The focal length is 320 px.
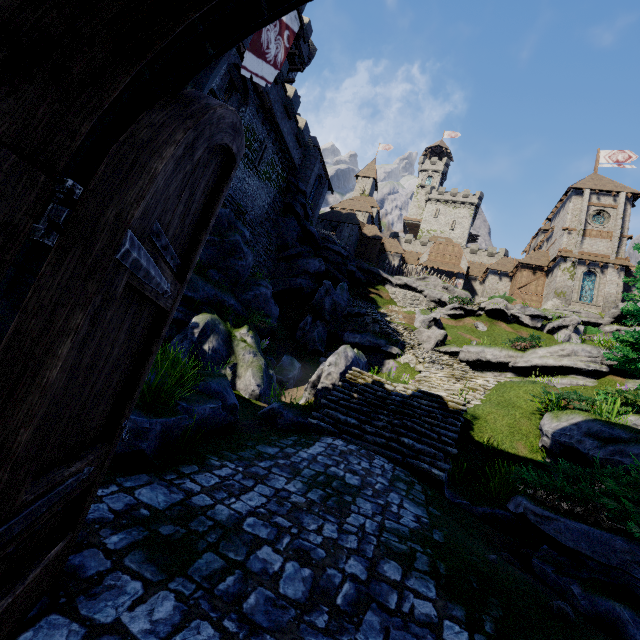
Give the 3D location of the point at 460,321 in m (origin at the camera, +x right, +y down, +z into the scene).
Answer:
(12.14, 0.13, 27.66)

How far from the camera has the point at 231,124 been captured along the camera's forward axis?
7.00 ft

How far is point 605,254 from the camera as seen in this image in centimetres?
3494

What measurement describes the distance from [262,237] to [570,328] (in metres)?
27.0

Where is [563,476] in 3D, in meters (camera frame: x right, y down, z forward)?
(4.38, 2.81, 5.75)

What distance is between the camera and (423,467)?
734 centimetres

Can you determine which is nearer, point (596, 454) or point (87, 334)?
point (87, 334)

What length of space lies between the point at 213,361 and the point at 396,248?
40.6 meters

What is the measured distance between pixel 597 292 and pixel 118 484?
4430 cm

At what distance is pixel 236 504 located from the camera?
3854mm

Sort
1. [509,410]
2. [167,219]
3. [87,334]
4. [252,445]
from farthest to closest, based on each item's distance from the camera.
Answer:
1. [509,410]
2. [252,445]
3. [167,219]
4. [87,334]

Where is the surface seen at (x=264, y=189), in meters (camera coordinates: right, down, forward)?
(-4.62, -10.86, 26.62)

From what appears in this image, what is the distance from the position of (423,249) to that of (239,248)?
1988 inches

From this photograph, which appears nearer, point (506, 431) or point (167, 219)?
point (167, 219)

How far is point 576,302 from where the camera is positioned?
112 feet

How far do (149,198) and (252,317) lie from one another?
17117mm

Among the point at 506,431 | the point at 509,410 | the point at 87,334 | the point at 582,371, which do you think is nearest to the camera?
the point at 87,334

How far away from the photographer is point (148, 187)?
132cm

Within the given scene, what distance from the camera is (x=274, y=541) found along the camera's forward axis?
11.2ft

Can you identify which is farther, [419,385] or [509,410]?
[419,385]

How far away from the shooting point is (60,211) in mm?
1181

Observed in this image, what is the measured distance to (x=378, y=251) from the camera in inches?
1812

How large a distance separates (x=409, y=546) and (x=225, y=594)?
2.42 metres
